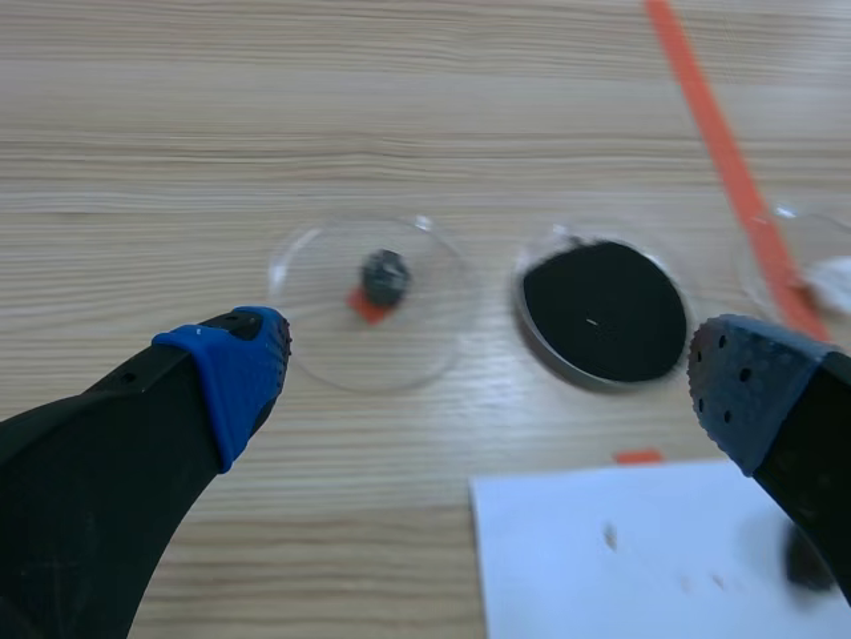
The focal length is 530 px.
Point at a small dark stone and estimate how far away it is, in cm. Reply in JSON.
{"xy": [386, 276], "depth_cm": 21.5}
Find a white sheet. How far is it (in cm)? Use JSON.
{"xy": [693, 569], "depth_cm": 19.6}
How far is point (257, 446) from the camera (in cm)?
20.0
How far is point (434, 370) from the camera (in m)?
0.22
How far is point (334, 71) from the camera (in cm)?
30.4
